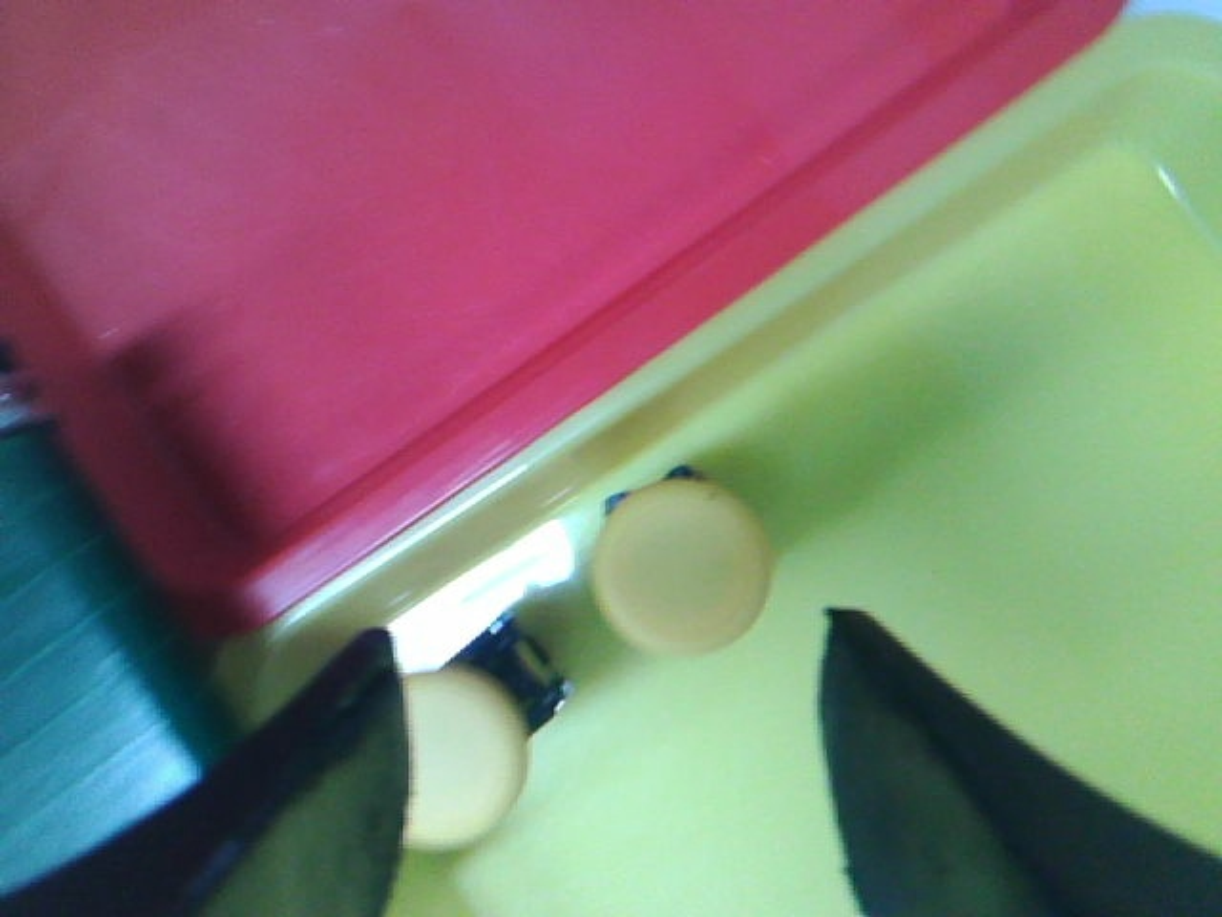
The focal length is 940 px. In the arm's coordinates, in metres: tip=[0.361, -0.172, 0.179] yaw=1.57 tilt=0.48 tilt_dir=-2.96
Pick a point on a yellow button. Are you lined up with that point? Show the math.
Yellow button: at (680, 574)
Going straight down, the gripper lands at: (663, 630)
Error right in the picture ~ 0.004 m
Error up in the picture ~ 0.012 m
Picture right, in the arm's axes = (cos(yaw), sin(yaw)) = (cos(1.57), sin(1.57)) = (0.001, 1.000)
Picture up, in the arm's axes = (-sin(yaw), cos(yaw)) = (-1.000, 0.001)
Move = error right * picture right + error up * picture up = 0.004 * (0.001, 1.000) + 0.012 * (-1.000, 0.001) = (-0.012, 0.004) m
New position = tip + move = (0.361, -0.172) + (-0.012, 0.004) = (0.349, -0.168) m
Distance to move = sqrt((-0.012)**2 + 0.004**2) = 0.013 m
Lined up (within 0.02 m)? 0.013 < 0.02, so yes
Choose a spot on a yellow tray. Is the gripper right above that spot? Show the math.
Yellow tray: at (961, 409)
Going straight down, the gripper lands at: (663, 630)
Error right in the picture ~ 0.084 m
Error up in the picture ~ 0.056 m
Picture right, in the arm's axes = (cos(yaw), sin(yaw)) = (cos(1.57), sin(1.57)) = (0.001, 1.000)
Picture up, in the arm's axes = (-sin(yaw), cos(yaw)) = (-1.000, 0.001)
Move = error right * picture right + error up * picture up = 0.084 * (0.001, 1.000) + 0.056 * (-1.000, 0.001) = (-0.056, 0.084) m
New position = tip + move = (0.361, -0.172) + (-0.056, 0.084) = (0.305, -0.088) m
Distance to move = sqrt((-0.056)**2 + 0.084**2) = 0.101 m
Lined up (within 0.02 m)? 0.101 >= 0.02, so no
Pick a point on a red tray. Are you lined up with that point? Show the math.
Red tray: at (329, 247)
Going straight down, the gripper lands at: (663, 630)
Error right in the picture ~ -0.103 m
Error up in the picture ~ 0.111 m
Picture right, in the arm's axes = (cos(yaw), sin(yaw)) = (cos(1.57), sin(1.57)) = (0.001, 1.000)
Picture up, in the arm's axes = (-sin(yaw), cos(yaw)) = (-1.000, 0.001)
Move = error right * picture right + error up * picture up = -0.103 * (0.001, 1.000) + 0.111 * (-1.000, 0.001) = (-0.111, -0.103) m
New position = tip + move = (0.361, -0.172) + (-0.111, -0.103) = (0.250, -0.275) m
Distance to move = sqrt((-0.111)**2 + (-0.103)**2) = 0.151 m
Lined up (within 0.02 m)? 0.151 >= 0.02, so no
